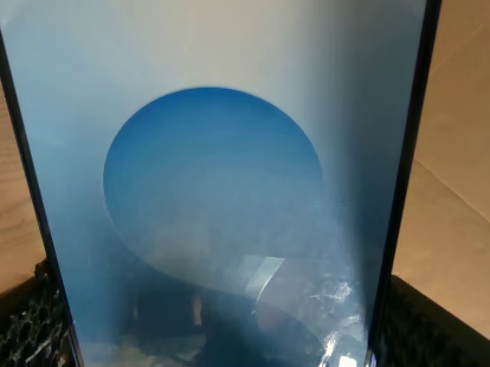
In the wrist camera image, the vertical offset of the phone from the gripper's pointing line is 3.0 centimeters up.
